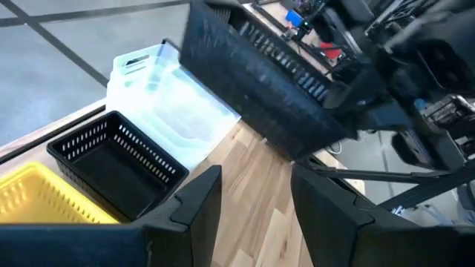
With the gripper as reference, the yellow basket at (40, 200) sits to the left.
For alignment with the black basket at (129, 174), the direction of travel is left.
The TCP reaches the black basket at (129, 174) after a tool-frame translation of 20.5 centimetres left, 15.4 centimetres down and 27.7 centimetres forward.
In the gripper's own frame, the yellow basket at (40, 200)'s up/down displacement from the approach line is 12.7 centimetres down.
